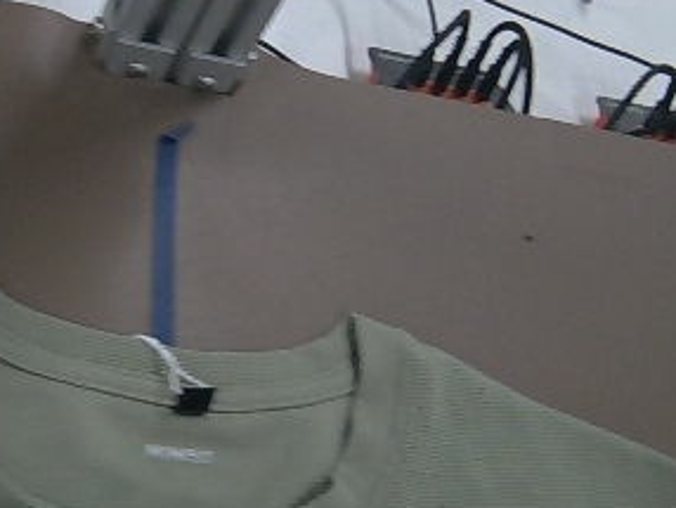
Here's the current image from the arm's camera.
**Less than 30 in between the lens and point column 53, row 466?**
Yes.

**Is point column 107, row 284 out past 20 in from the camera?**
No.

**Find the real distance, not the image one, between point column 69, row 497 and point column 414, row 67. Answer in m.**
0.373 m.

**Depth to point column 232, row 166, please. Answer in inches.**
19.3 in.

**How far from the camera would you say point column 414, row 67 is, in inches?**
26.1 in.

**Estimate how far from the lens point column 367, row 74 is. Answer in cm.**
71.6 cm.

